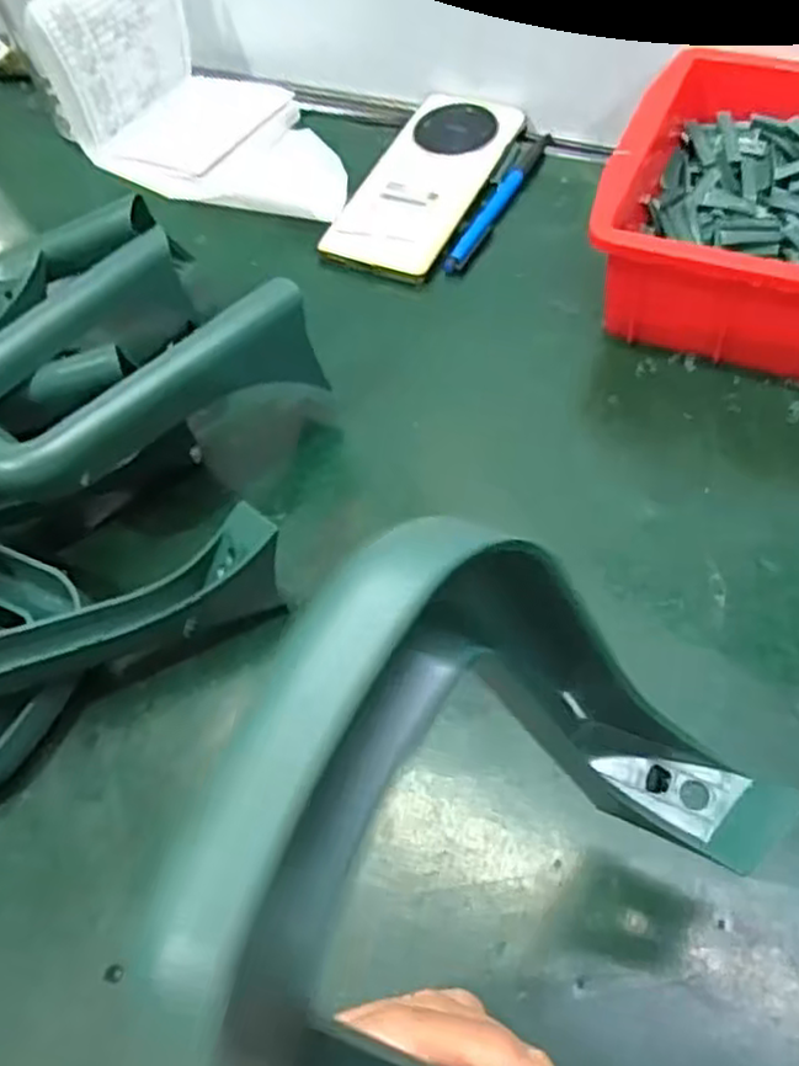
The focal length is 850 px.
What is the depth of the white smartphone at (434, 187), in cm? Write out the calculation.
Opposite edges: (482, 100), (368, 269)
Real size parallel to the image plane ~ 12.9 cm
Size in pixels = sqrt((482 - 368)**2 + (269 - 100)**2) = 204 px
Depth = focal length * real size / size in pixels = 850 * 12.9 / 204 = 53.8 cm
